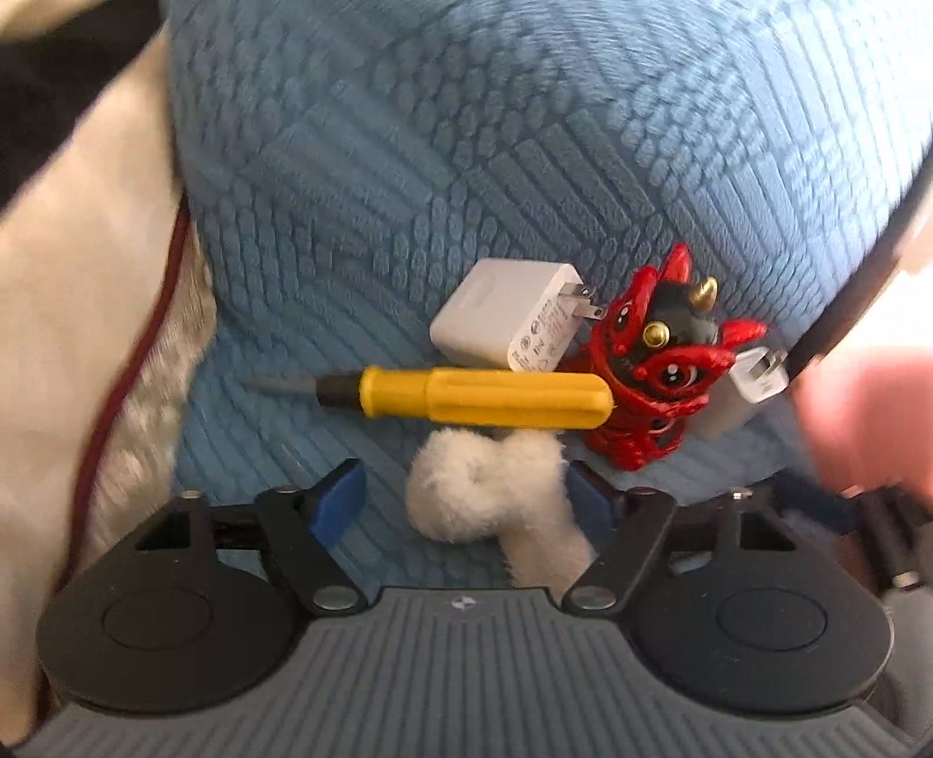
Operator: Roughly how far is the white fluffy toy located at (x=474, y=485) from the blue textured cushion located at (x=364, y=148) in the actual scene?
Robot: About 13.0cm, straight-line.
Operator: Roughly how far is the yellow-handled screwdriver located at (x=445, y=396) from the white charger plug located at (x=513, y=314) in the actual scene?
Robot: About 4.2cm, straight-line.
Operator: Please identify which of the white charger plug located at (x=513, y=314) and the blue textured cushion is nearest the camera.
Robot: Pretty sure it's the blue textured cushion.
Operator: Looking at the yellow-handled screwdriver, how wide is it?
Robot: That'd be about 1.9cm.
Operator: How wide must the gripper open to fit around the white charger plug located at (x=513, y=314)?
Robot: 6.1cm wide.
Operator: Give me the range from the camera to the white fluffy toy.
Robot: Roughly 14.8cm from the viewpoint.
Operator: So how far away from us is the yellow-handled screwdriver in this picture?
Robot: Roughly 16.4cm from the viewpoint.
